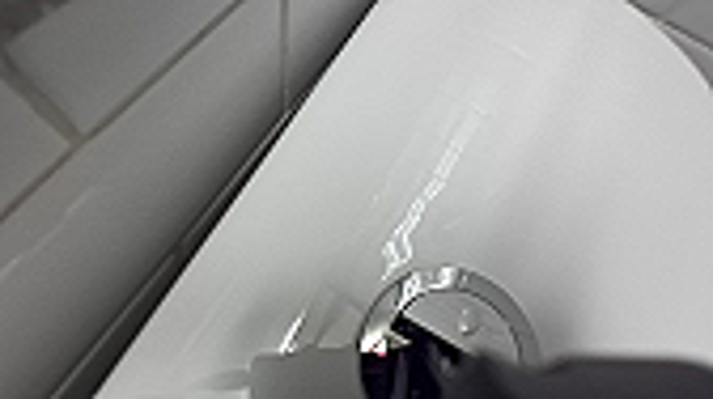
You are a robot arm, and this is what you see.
### What is the Euclidean distance between the spot at pixel (693, 44) and the spot at pixel (706, 57) in cm? Format: JSON
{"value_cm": 1.2}

### Let me know the depth of the spot at pixel (693, 44). [cm] Format: JSON
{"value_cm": 26.2}

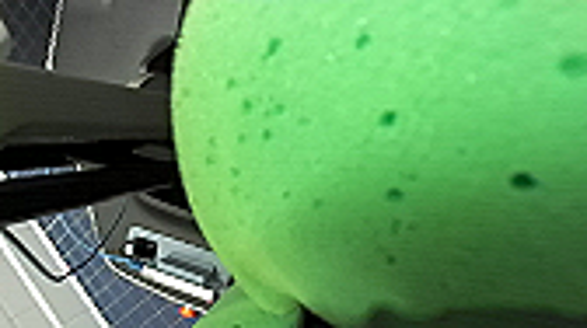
### What is the Euclidean distance between the spot at pixel (110, 71) and the spot at pixel (26, 26) in cm? Format: JSON
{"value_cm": 74.4}

### Let me know the depth of the spot at pixel (113, 246). [cm] Format: JSON
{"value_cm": 45.2}

